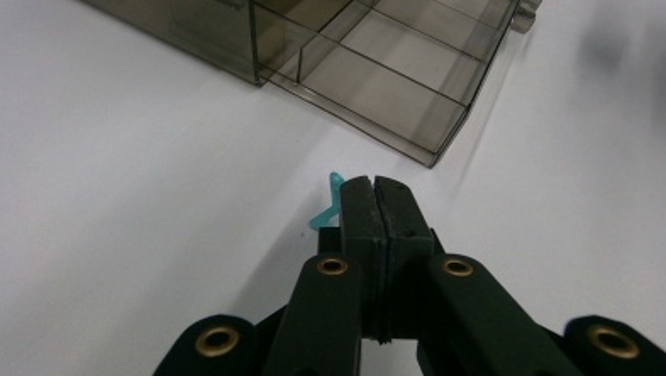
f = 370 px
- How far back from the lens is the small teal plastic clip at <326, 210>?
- Around 128 millimeters.
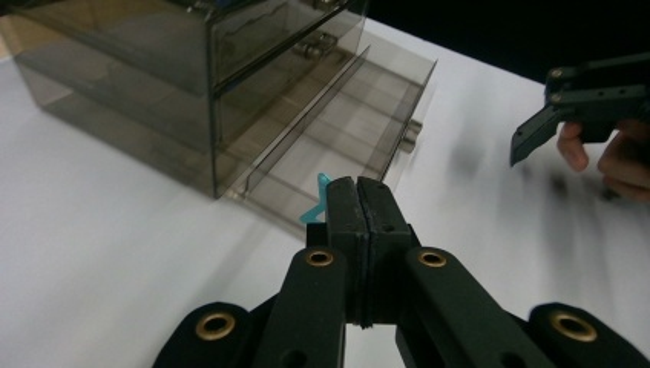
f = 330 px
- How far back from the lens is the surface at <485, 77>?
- Around 376 millimeters.
